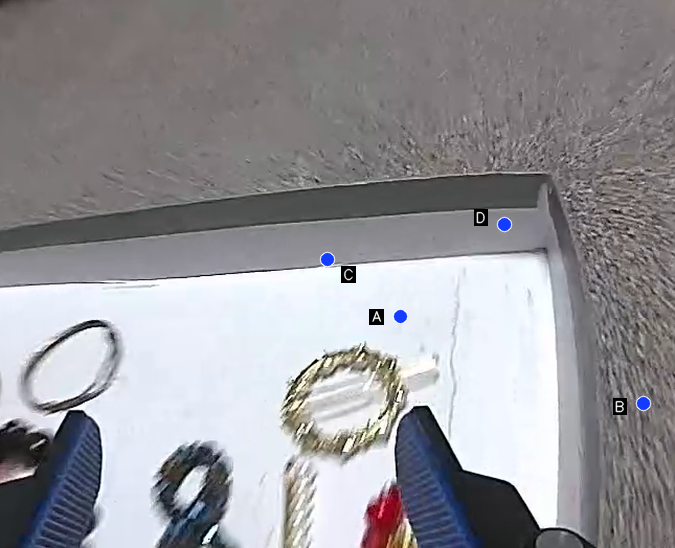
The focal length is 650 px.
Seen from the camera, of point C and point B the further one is point C.
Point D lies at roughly 22.7 cm from the camera.
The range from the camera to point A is 22.8 cm.
